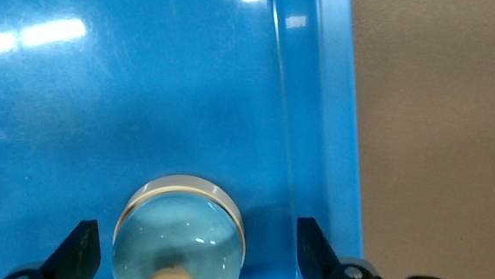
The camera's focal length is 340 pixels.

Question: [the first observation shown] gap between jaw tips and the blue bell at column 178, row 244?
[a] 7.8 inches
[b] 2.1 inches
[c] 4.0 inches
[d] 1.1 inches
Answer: [d]

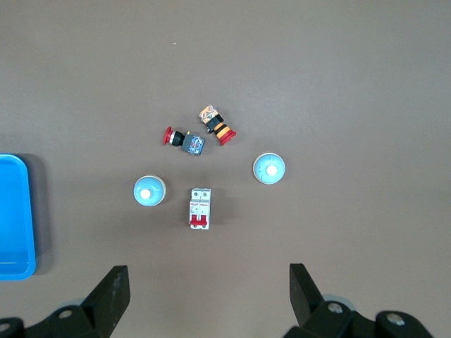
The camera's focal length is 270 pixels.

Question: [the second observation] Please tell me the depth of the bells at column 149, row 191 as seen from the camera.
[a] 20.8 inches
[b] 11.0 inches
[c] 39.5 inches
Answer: [a]

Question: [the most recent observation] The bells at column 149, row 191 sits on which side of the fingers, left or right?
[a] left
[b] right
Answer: [a]

